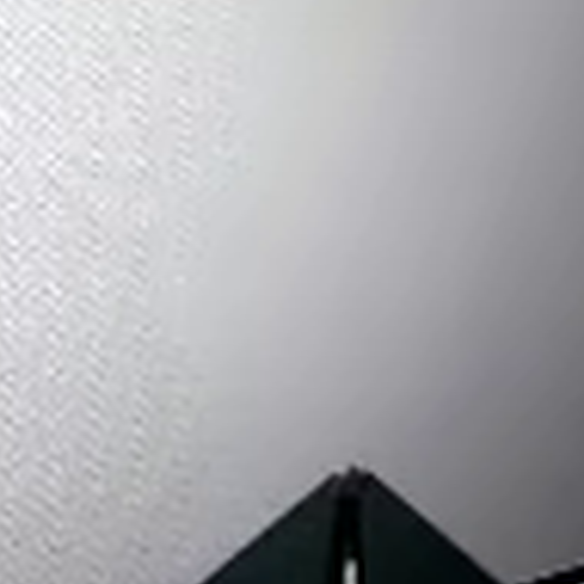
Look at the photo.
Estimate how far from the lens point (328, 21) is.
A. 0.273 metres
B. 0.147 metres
A
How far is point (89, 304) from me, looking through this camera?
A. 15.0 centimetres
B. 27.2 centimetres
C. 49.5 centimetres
B
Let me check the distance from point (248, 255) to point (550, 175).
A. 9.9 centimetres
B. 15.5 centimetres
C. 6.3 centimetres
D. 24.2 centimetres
C
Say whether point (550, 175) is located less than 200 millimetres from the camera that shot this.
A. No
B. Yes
A
